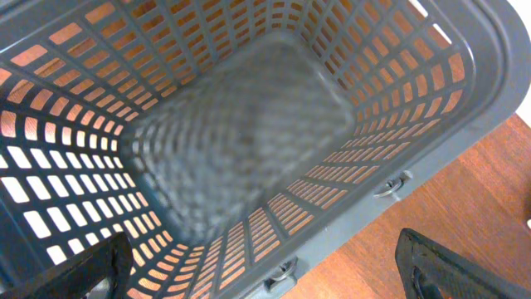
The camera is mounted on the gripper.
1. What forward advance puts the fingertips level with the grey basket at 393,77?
27cm
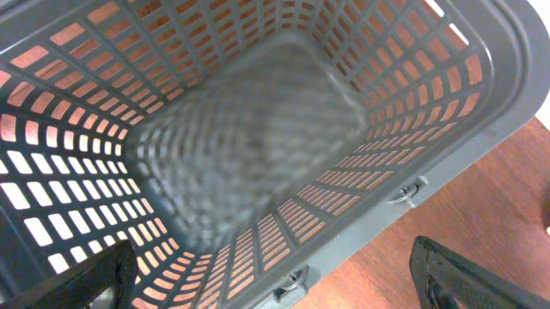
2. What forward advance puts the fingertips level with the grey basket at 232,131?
35cm
